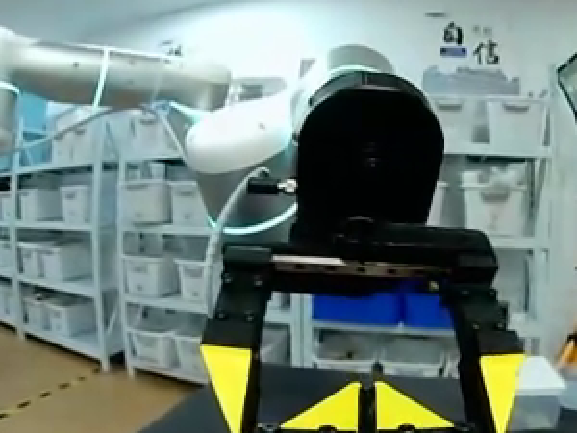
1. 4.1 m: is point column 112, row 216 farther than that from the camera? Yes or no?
No.
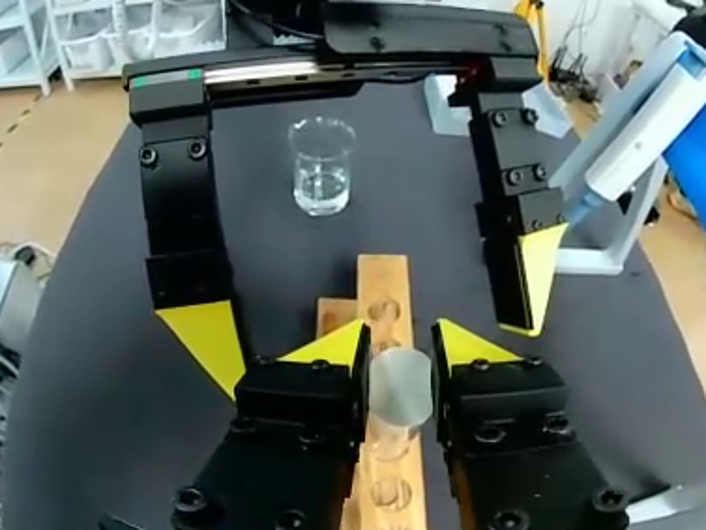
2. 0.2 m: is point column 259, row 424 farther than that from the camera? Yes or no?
No.
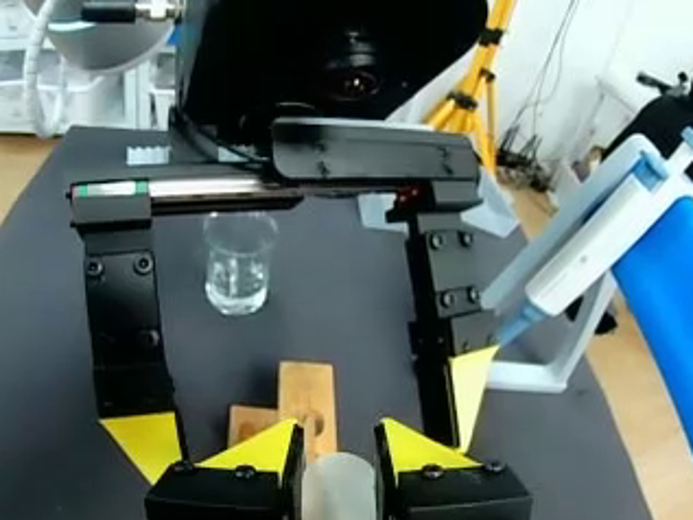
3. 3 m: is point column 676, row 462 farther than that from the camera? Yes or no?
No.
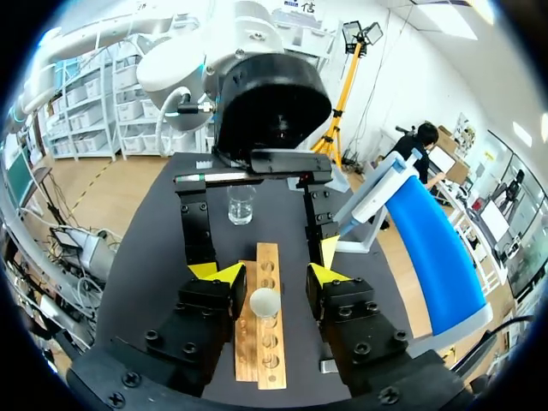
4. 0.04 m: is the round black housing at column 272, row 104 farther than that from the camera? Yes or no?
Yes.
